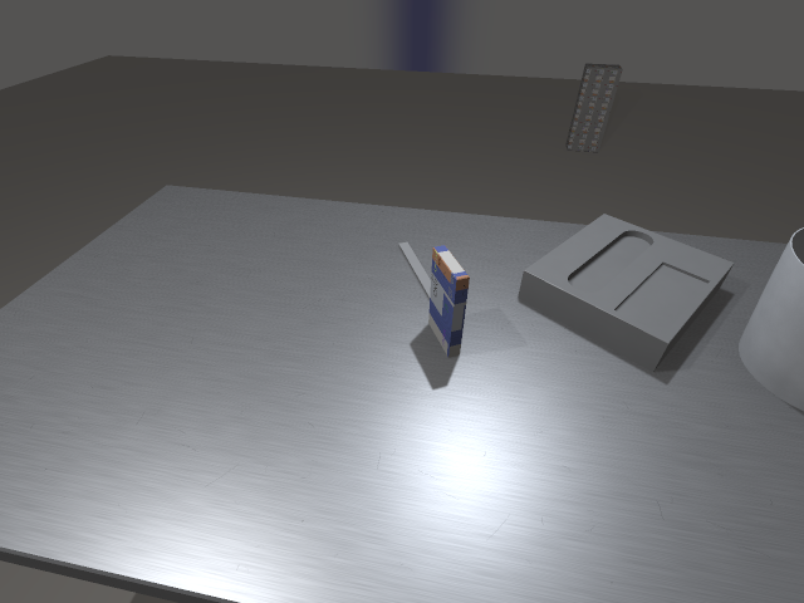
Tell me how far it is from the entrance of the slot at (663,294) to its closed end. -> 0.4 cm
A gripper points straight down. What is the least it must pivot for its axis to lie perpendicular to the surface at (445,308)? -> 90 degrees
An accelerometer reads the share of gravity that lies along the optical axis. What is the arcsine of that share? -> 40 degrees
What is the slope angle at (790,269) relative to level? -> 86 degrees
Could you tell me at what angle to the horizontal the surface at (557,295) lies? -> 89 degrees
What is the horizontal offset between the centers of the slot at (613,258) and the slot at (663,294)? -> 7.4 cm
